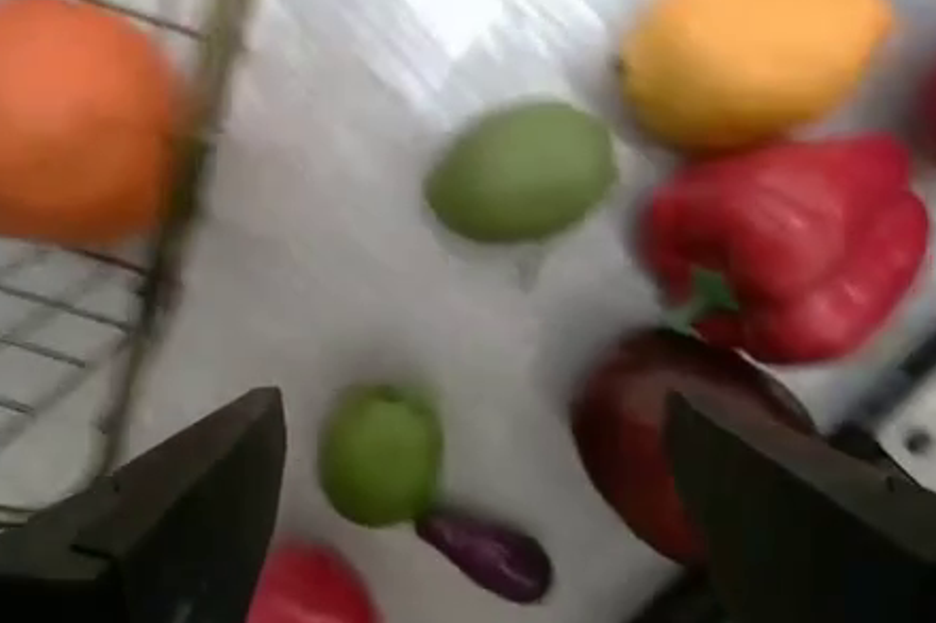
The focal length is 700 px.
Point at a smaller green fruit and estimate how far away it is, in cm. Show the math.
Position in the image: (379, 456)
Edges: (375, 527), (385, 385)
Size in pixels = √((385 - 375)² + (527 - 385)²) = 142 px
Physical size ≈ 4.8 cm
Distance from the camera = focal length × physical size / size in pixels = 700 × 4.8 / 142 = 23.7 cm
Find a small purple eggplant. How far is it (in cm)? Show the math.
Position in the image: (481, 551)
Edges: (470, 578), (502, 523)
Size in pixels = √((502 - 470)² + (578 - 523)²) = 64 px
Physical size ≈ 2.3 cm
Distance from the camera = focal length × physical size / size in pixels = 700 × 2.3 / 64 = 25.2 cm
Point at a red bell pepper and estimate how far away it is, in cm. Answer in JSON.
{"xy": [786, 234], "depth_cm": 19.1}
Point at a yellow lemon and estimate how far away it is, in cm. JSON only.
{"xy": [751, 45], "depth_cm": 19.3}
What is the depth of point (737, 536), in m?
0.087
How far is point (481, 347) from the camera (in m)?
0.255
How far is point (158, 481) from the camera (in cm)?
7.4
